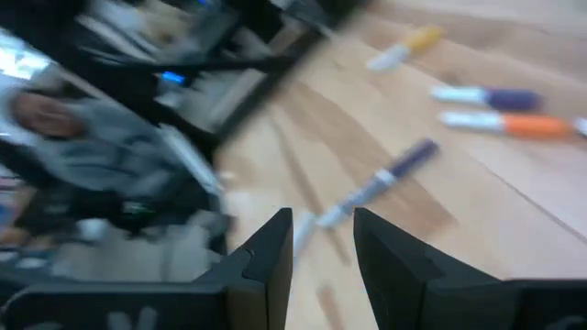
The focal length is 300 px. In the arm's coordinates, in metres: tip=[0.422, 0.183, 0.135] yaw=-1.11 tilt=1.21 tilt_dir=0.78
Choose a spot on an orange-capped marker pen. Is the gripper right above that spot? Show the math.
Orange-capped marker pen: at (538, 126)
Where the gripper would land: (455, 312)
Error right in the picture ≈ 0.099 m
Error up in the picture ≈ 0.102 m
Picture right, in the arm's axes = (cos(yaw), sin(yaw)) = (cos(-1.11), sin(-1.11)) = (0.445, -0.896)
Picture up, in the arm's axes = (-sin(yaw), cos(yaw)) = (0.896, 0.445)
Move = error right × picture right + error up × picture up = 0.099 × (0.445, -0.896) + 0.102 × (0.896, 0.445) = (0.135, -0.043) m
Goal = tip + move = (0.422, 0.183) + (0.135, -0.043) = (0.557, 0.140) m
Length of the move = √(0.135² + (-0.043)²) = 0.142 m
Lined up (within 0.02 m)? 0.142 ≥ 0.02, so no
